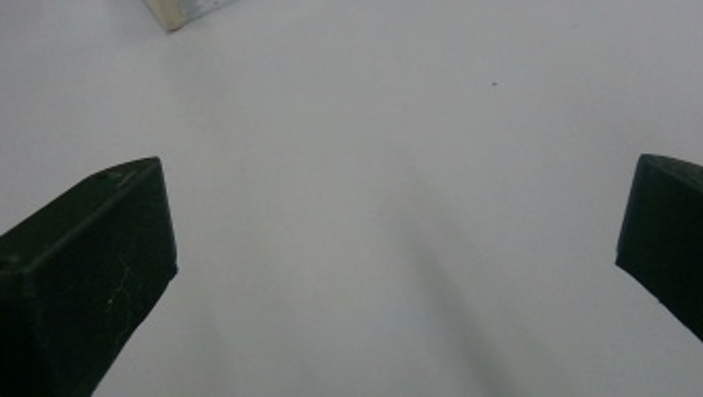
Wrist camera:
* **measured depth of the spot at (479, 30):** 244 mm.
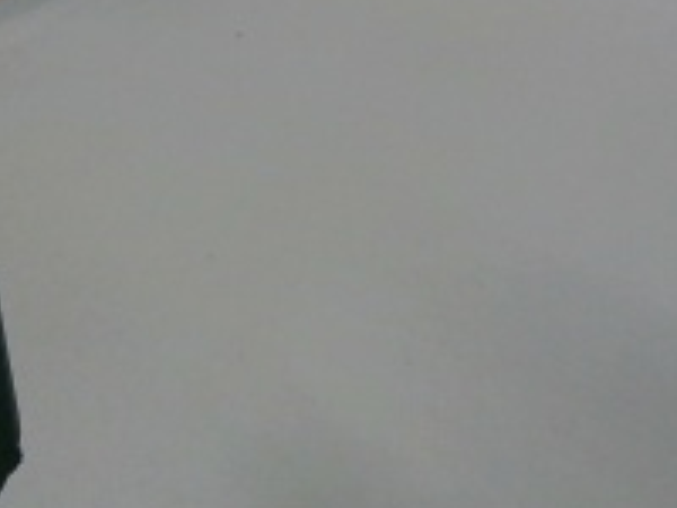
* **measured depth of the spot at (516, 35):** 293 mm.
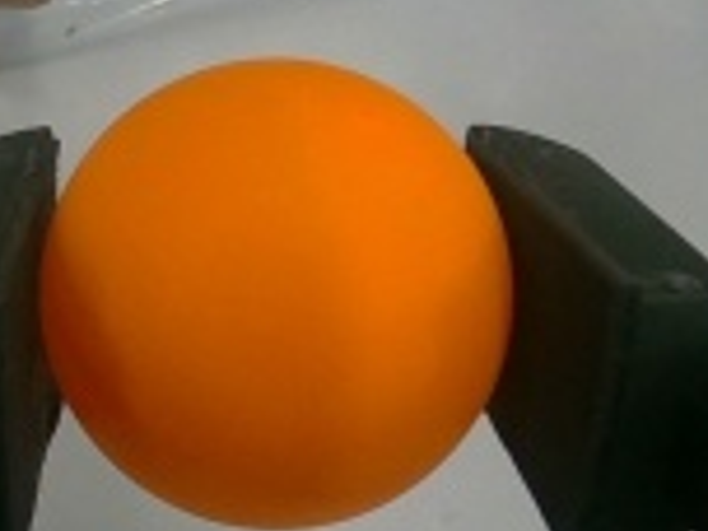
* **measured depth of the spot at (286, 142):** 87 mm.
